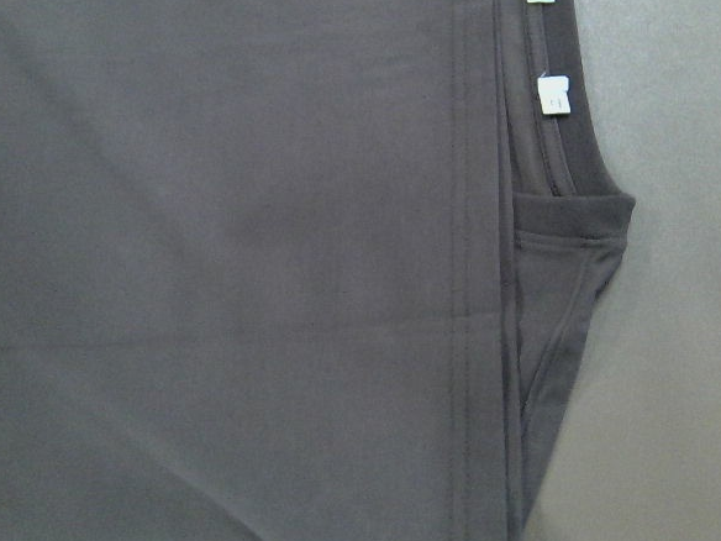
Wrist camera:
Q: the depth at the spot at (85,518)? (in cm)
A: That's 26.6 centimeters.
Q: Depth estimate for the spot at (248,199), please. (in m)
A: 0.284 meters.
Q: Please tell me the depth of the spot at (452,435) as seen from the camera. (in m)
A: About 0.236 meters from the camera.
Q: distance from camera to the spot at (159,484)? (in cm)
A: It's roughly 26.1 centimeters from the lens.
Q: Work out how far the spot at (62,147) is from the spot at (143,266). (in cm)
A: That's roughly 9.3 centimeters.
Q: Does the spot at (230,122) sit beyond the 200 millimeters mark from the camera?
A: yes
